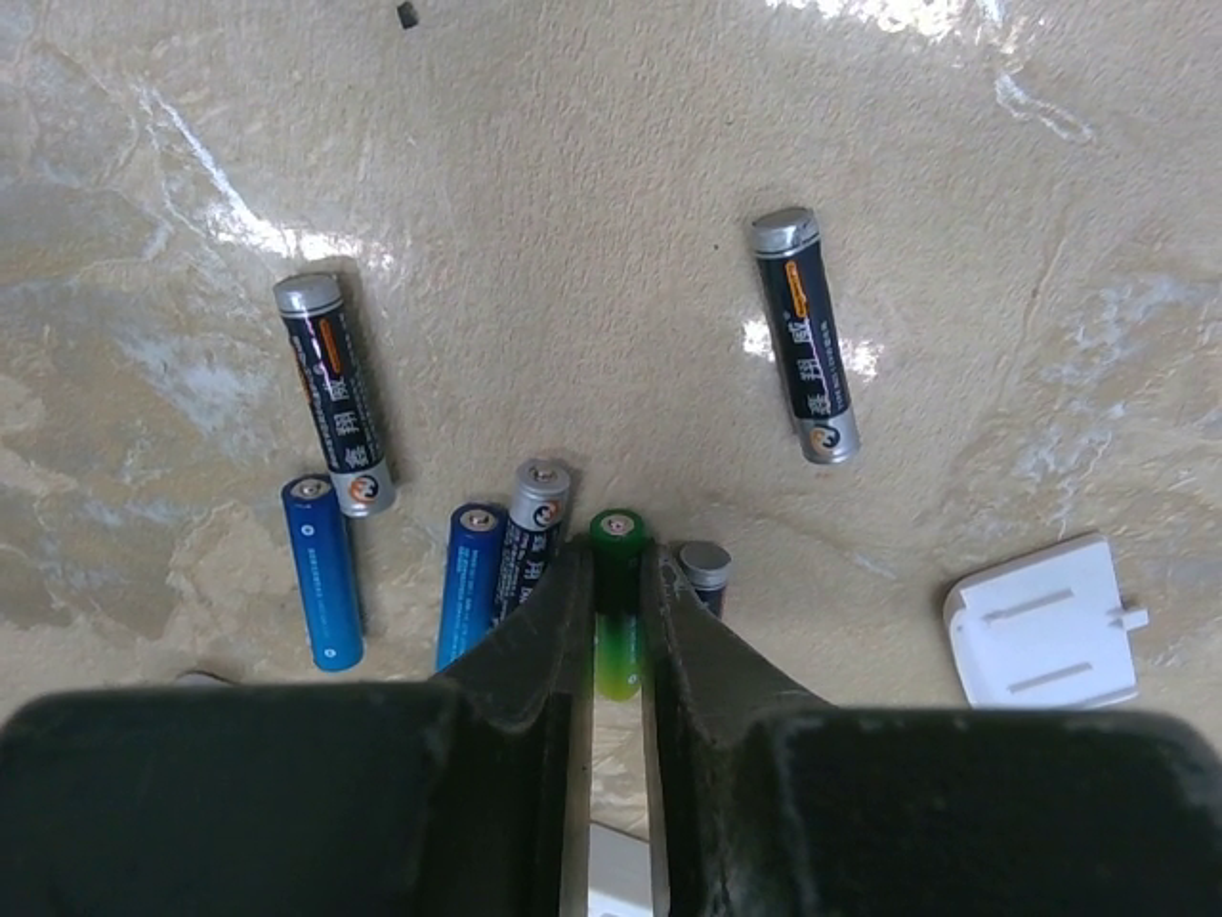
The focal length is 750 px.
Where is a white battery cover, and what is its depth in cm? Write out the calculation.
Position in the image: (1045, 619)
Opposite edges: (955, 667), (1134, 607)
Span in the image = √((1134 − 955)² + (667 − 607)²) = 189 px
True span ≈ 3.9 cm
Distance from the camera = focal length × true span ÷ span in the image = 750 × 3.9 ÷ 189 = 15.5 cm
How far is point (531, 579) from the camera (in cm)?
14.2
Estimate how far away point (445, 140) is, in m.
0.111
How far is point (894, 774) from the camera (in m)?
0.032
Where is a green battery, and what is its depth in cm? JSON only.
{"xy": [611, 612], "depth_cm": 14.3}
